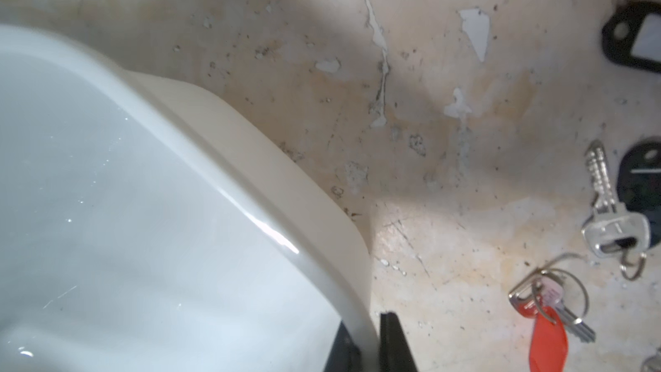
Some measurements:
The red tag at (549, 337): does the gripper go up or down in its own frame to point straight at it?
Down
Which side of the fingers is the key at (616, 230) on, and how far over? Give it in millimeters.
Right: 117 mm
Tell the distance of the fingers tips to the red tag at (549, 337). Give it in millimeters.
115 mm
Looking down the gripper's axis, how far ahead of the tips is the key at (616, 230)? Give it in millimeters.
42 mm
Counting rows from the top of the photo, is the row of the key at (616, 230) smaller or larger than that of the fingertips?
Smaller
